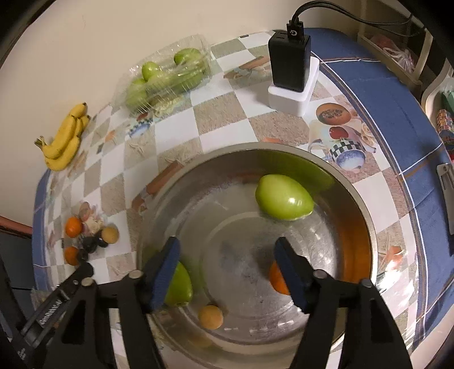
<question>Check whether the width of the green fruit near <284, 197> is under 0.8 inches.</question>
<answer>nope</answer>
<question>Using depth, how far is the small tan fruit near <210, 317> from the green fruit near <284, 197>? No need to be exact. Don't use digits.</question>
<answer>five inches</answer>
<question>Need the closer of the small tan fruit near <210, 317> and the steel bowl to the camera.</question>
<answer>the steel bowl</answer>
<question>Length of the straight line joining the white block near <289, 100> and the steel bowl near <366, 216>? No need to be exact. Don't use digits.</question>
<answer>six inches</answer>
